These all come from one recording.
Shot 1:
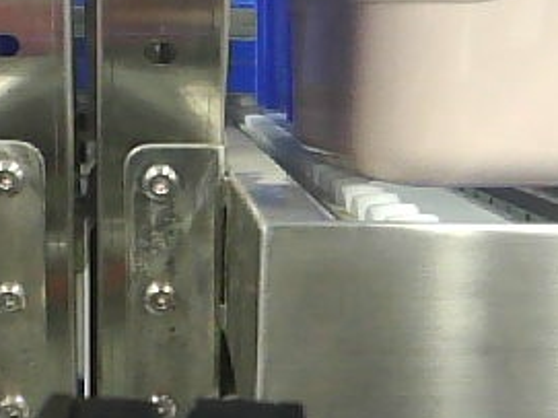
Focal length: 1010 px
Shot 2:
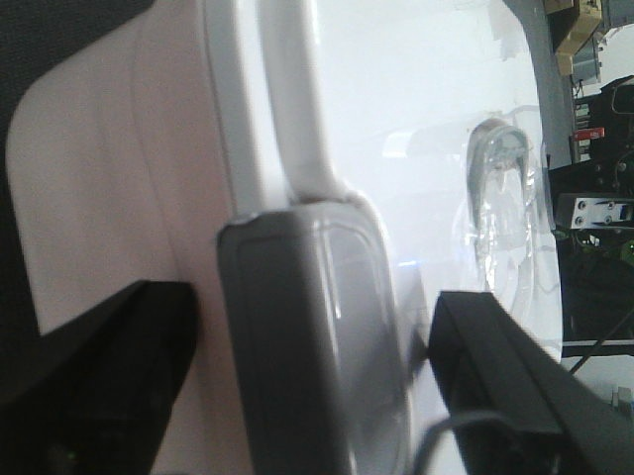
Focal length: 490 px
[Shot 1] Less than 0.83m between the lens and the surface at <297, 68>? Yes.
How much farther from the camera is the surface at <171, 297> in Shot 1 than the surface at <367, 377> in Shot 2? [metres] 0.298m.
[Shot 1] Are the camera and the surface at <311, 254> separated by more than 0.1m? Yes.
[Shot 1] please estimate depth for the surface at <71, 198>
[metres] 0.361m.
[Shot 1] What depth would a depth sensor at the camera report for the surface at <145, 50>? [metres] 0.380m.
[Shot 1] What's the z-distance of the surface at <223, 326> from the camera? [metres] 0.387m.
